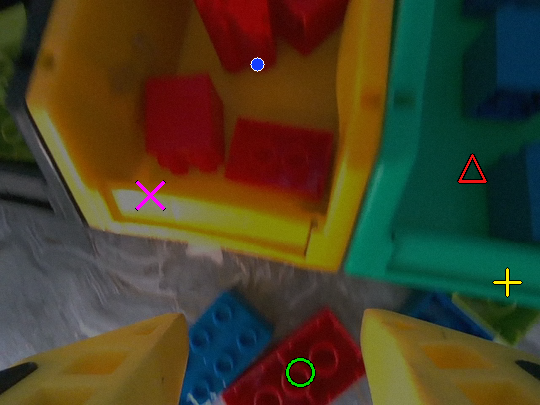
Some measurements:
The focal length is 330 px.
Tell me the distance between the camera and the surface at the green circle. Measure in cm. 14.9 cm
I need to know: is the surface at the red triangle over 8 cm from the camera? yes
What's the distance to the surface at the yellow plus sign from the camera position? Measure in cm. 12.6 cm
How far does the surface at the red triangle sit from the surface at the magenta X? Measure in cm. 15.9 cm
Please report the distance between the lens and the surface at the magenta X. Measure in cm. 14.1 cm
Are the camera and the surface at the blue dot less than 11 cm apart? no
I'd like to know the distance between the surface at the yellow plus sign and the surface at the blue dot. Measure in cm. 15.7 cm
